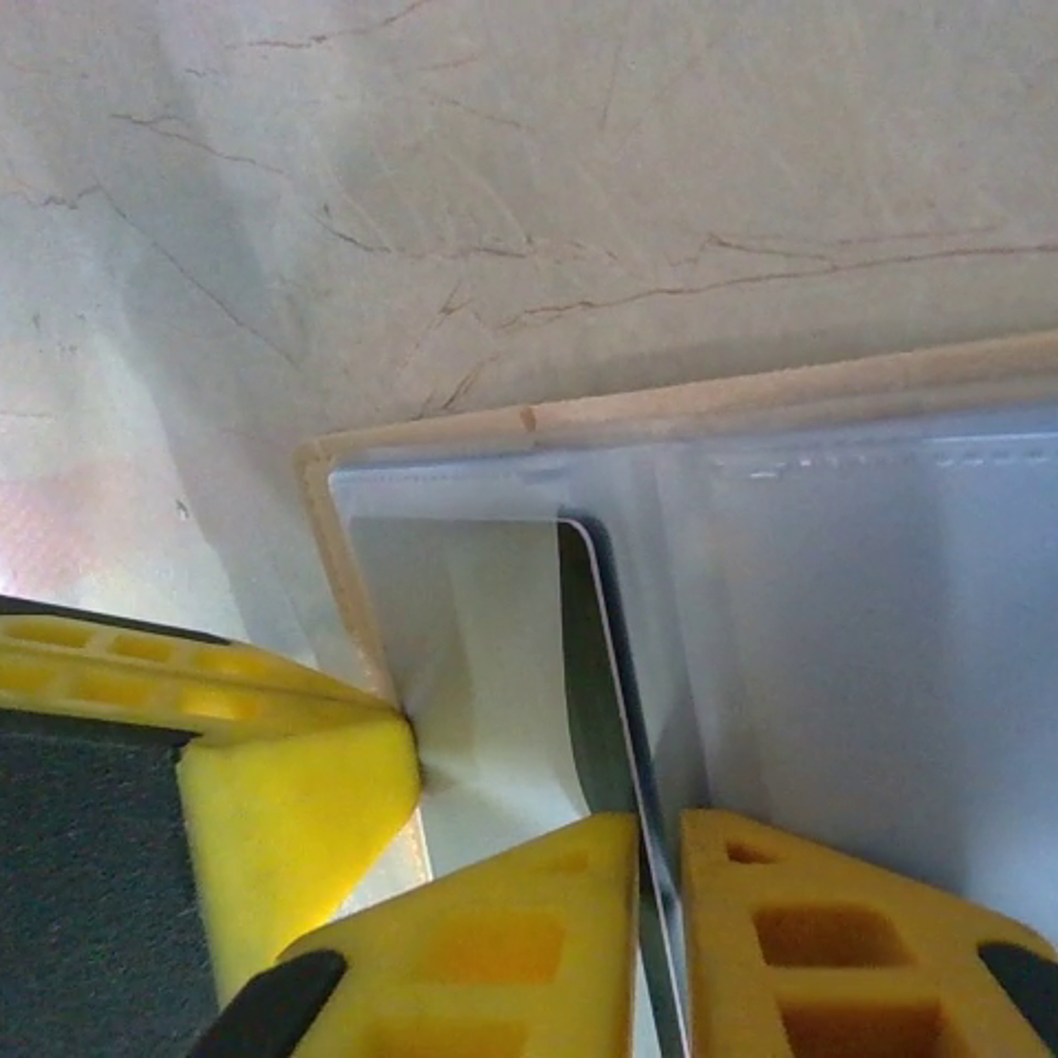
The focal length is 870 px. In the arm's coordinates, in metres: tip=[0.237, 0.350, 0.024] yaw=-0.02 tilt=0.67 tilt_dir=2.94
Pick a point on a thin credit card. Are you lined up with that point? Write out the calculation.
Thin credit card: pixel (605, 662)
Going straight down, the gripper lands at: (704, 814)
Error right in the image ≈ -0.014 m
Error up in the image ≈ 0.015 m
Image right, in the arm's axes = (cos(yaw), sin(yaw)) = (cos(-0.02), sin(-0.02)) = (1.000, -0.020)
Image up, in the arm's axes = (-sin(yaw), cos(yaw)) = (0.020, 1.000)
Move = error right × image right + error up × image up = -0.014 × (1.000, -0.020) + 0.015 × (0.020, 1.000) = (-0.014, 0.015) m
Target = tip + move = (0.237, 0.350) + (-0.014, 0.015) = (0.223, 0.365) m
Distance to move = √((-0.014)² + 0.015²) = 0.021 m
Lined up (within 0.02 m)? 0.021 ≥ 0.02, so no
